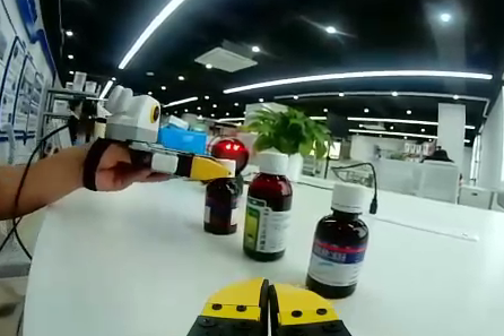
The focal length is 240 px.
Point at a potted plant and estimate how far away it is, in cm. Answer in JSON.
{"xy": [290, 131], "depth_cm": 95.0}
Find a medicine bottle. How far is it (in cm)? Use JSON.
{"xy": [340, 233], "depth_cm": 18.2}
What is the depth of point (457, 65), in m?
2.818
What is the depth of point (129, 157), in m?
0.273
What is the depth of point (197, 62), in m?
4.300
